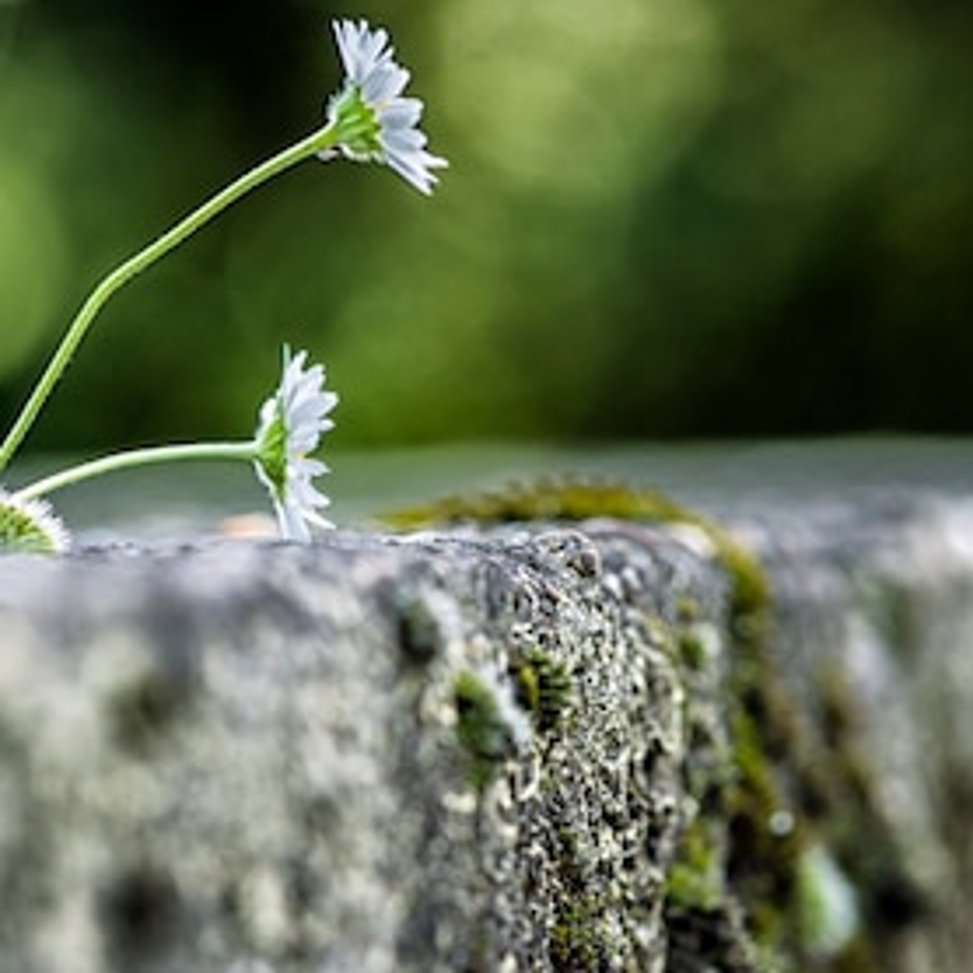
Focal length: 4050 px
**Question:** How far apart, point to point, are the small plant sprout near (281,414) and the green flower stem near (124,278)?
1) 1cm
2) 2cm
3) 5cm
**Answer:** 2

**Question:** Looking at this picture, how long is the daisy flower near (295,446)?
1) 4cm
2) 6cm
3) 3cm
4) 2cm
**Answer:** 4

**Question:** Find the distance between the daisy flower near (295,446) and the camera.
1) 24cm
2) 77cm
3) 136cm
4) 43cm
**Answer:** 4

